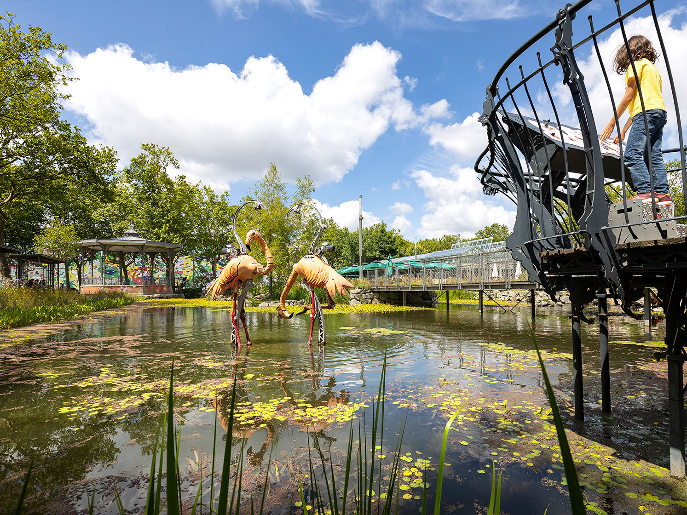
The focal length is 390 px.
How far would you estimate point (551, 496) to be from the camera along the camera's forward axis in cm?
257

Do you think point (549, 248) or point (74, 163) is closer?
point (549, 248)

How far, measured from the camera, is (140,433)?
3730 mm

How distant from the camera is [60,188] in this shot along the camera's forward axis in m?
19.9

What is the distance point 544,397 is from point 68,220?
151 ft

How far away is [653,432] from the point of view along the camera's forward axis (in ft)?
11.4

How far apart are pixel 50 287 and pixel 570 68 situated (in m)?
25.7

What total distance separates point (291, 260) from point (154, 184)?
18840 mm

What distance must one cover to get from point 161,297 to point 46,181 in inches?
485

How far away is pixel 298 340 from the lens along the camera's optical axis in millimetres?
9043

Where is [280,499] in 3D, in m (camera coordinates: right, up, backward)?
(-0.42, -1.64, -2.66)

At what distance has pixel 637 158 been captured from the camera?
3.04 meters

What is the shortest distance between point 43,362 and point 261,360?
12.0ft

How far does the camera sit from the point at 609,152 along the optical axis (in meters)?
3.40

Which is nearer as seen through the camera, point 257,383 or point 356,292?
point 257,383

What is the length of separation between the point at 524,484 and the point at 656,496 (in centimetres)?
82

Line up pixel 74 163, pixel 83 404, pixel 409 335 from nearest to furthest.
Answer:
pixel 83 404 → pixel 409 335 → pixel 74 163

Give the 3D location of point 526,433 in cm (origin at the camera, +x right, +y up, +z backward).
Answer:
(171, -165, -357)

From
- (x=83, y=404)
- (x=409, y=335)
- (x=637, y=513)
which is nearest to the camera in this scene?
(x=637, y=513)

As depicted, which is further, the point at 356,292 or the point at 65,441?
the point at 356,292

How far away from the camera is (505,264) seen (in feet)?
48.8

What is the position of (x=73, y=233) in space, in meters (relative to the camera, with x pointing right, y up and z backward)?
(-22.31, 1.96, -33.22)

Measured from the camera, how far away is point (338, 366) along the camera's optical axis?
630 centimetres
